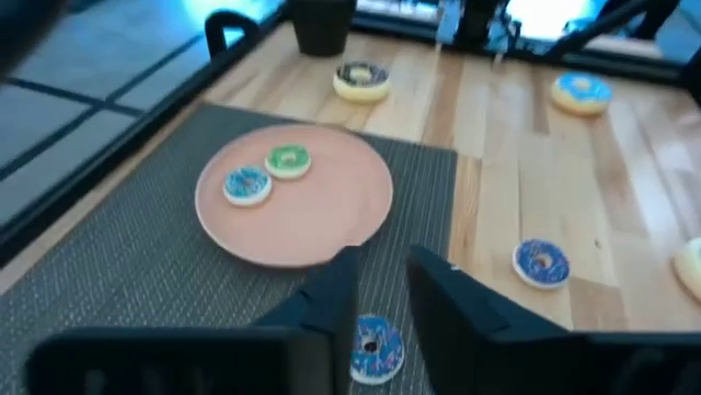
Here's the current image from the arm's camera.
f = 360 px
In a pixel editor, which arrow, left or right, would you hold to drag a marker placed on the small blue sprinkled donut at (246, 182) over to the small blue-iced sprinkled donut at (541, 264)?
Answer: right
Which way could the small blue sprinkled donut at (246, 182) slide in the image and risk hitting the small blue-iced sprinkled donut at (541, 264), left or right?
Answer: right
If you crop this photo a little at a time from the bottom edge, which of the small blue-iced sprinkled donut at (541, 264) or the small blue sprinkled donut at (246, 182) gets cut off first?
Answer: the small blue-iced sprinkled donut
